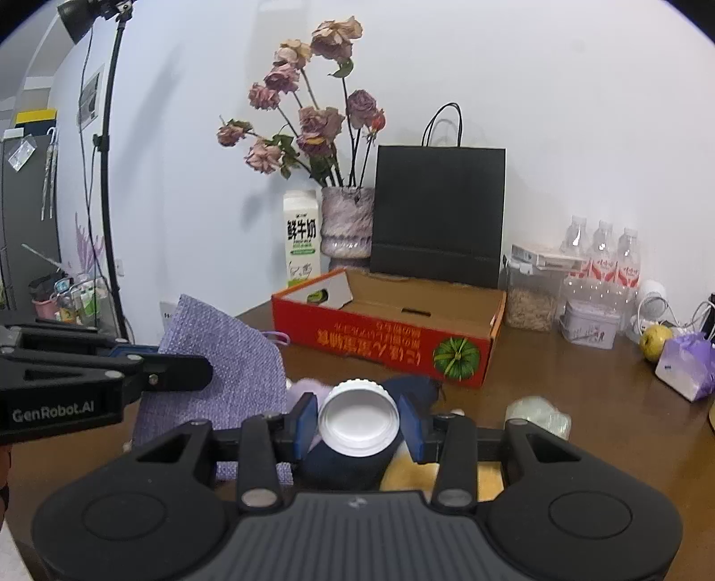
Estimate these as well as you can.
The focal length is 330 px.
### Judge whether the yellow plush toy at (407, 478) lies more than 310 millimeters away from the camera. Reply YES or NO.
NO

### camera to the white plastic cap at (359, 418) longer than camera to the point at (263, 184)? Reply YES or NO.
NO

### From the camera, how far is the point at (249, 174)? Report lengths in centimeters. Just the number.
84.1

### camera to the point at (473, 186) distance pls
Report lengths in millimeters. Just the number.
526

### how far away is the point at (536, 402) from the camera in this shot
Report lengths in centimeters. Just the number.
27.1

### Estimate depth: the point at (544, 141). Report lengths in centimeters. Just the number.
52.9

